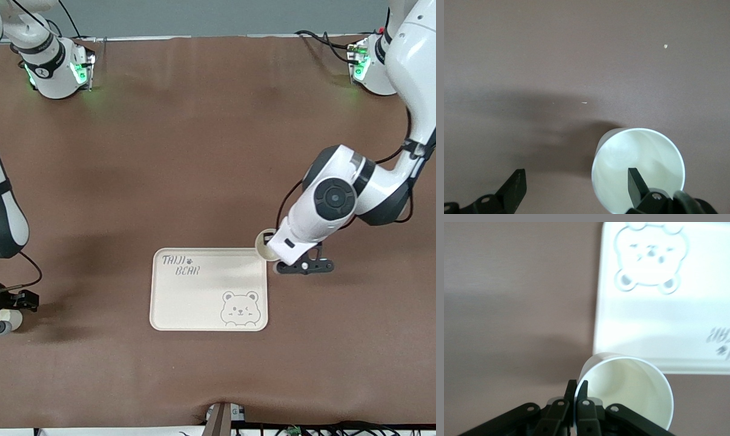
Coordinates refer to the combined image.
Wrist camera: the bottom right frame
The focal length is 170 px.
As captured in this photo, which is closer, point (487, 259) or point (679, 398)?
point (487, 259)

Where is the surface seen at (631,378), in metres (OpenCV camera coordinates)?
(0.051, 0.056, 0.203)

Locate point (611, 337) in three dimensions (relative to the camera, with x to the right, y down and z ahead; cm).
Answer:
(3.3, 1.0, 24.8)

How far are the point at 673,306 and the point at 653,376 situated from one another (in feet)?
0.421

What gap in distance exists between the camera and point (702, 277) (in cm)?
24.5

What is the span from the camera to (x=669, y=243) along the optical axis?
0.231m

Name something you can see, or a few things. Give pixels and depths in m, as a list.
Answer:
- cup [631, 394]: 0.199 m
- tray [658, 329]: 0.254 m

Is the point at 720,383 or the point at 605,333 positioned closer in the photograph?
the point at 605,333

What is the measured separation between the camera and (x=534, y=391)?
0.841 feet

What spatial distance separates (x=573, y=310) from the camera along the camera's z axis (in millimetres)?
238

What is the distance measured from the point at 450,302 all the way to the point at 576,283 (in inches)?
6.42

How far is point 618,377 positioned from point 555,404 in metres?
0.111

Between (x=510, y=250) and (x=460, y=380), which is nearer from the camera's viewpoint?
(x=510, y=250)

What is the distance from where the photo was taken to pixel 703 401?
292 mm

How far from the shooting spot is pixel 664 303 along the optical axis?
0.810 ft

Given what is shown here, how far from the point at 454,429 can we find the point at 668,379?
33.5 centimetres

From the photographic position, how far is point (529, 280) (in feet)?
0.737

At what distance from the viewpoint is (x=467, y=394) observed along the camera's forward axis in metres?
0.247
